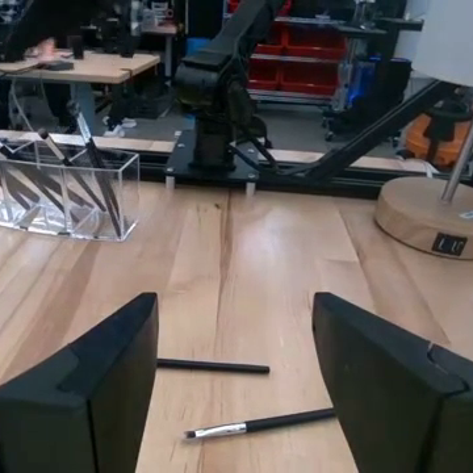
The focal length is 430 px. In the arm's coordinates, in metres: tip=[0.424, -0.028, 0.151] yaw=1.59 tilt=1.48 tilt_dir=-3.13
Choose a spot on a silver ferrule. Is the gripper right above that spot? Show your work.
Silver ferrule: at (231, 428)
Spot straight below the gripper: below the image
Error right in the image: about 0.019 m
Error up in the image: about 0.090 m
Image right, in the arm's axes = (cos(yaw), sin(yaw)) = (cos(1.59), sin(1.59)) = (-0.019, 1.000)
Image up, in the arm's axes = (-sin(yaw), cos(yaw)) = (-1.000, -0.019)
Move = error right * image right + error up * image up = 0.019 * (-0.019, 1.000) + 0.090 * (-1.000, -0.019) = (-0.090, 0.017) m
Target = tip + move = (0.424, -0.028) + (-0.090, 0.017) = (0.334, -0.011) m
Length of the move = sqrt((-0.090)^2 + 0.017^2) = 0.092 m
Lined up (within 0.02 m)? 0.092 >= 0.02, so no
